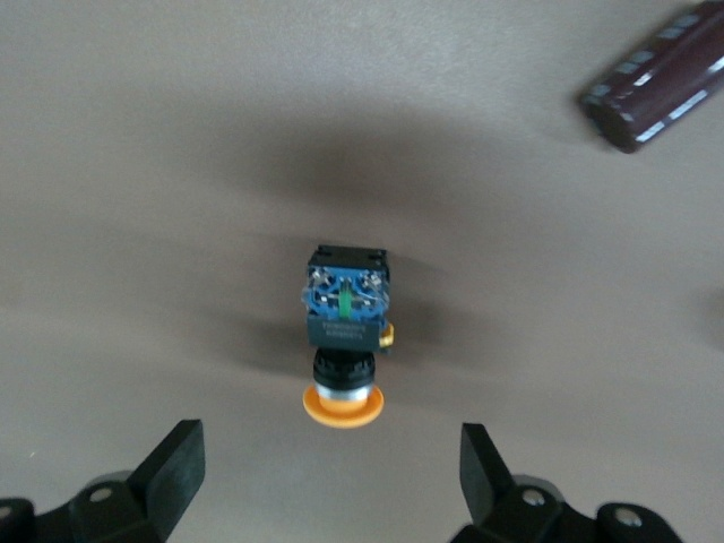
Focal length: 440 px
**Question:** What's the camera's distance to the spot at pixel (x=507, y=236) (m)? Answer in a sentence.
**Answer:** In this image, the depth of the spot at pixel (x=507, y=236) is roughly 0.198 meters.

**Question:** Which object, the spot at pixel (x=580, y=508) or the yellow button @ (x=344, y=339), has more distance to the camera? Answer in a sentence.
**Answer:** Of the pair the spot at pixel (x=580, y=508) and the yellow button @ (x=344, y=339), the one farther out is the spot at pixel (x=580, y=508).

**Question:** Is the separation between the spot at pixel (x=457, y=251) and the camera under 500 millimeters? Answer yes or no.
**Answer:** Yes

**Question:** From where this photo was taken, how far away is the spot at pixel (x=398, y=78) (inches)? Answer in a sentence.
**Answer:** In this image, the depth of the spot at pixel (x=398, y=78) is roughly 6.9 inches.

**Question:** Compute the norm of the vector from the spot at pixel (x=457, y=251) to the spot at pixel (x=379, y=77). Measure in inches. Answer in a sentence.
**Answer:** Measured point to point, the spot at pixel (x=457, y=251) and the spot at pixel (x=379, y=77) are 3.3 inches apart.

